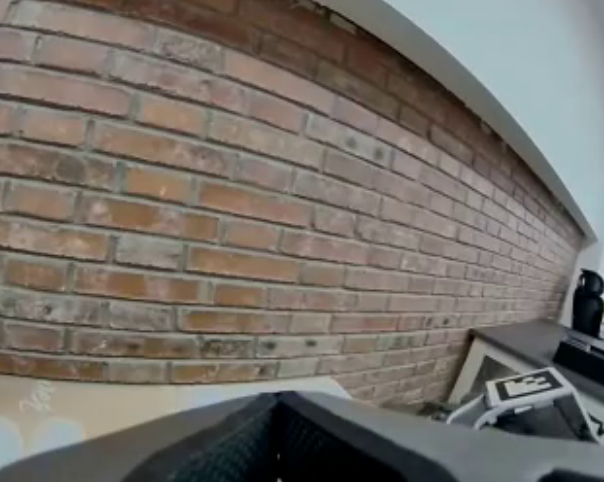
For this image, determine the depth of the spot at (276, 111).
Around 53.2cm.

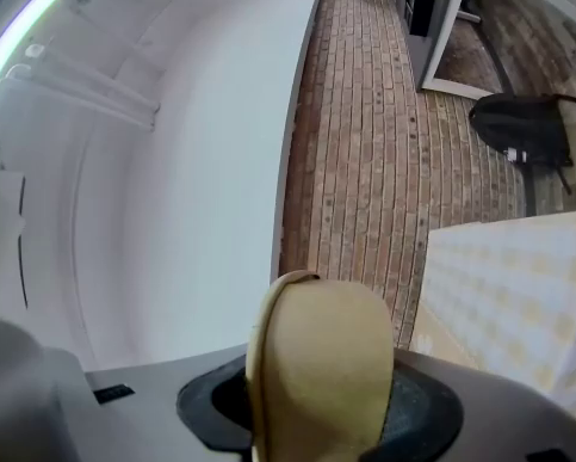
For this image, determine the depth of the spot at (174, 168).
Around 121.4cm.

